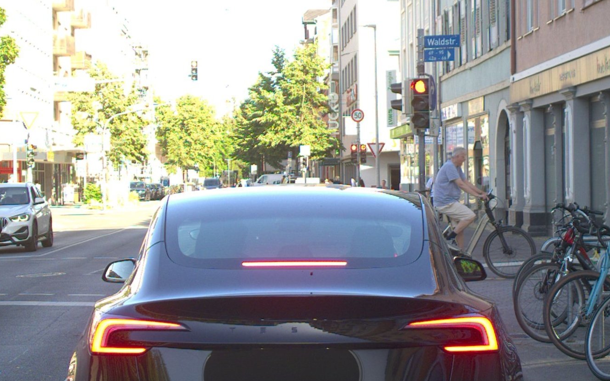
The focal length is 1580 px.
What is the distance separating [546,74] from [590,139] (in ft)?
15.7

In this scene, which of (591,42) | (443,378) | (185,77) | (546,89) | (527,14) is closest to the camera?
(443,378)

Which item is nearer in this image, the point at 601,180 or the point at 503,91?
the point at 601,180

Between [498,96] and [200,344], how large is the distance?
39.7 meters

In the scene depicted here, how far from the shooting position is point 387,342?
5.72 m

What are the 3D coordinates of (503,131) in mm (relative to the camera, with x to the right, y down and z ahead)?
(5508, -1627, 43951)

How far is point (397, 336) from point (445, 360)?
0.21 m

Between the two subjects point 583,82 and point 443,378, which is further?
point 583,82

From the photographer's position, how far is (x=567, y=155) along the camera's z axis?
122ft

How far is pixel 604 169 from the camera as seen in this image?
32.4 meters

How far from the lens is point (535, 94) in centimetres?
3804

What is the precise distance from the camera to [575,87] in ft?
109

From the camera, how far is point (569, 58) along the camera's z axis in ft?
111

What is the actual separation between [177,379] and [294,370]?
0.42 m

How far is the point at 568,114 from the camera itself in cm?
3508

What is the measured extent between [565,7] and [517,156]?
335 inches

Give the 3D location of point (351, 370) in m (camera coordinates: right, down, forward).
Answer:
(0.17, 0.65, 5.74)

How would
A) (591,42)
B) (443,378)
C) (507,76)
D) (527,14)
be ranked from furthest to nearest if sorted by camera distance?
(507,76) → (527,14) → (591,42) → (443,378)

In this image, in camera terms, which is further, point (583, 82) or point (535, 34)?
point (535, 34)

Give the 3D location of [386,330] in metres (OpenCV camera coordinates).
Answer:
(0.30, 0.51, 5.76)

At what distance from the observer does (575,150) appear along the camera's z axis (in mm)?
35144

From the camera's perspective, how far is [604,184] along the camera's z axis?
32338 millimetres

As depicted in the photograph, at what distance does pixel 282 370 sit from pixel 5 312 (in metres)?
11.8
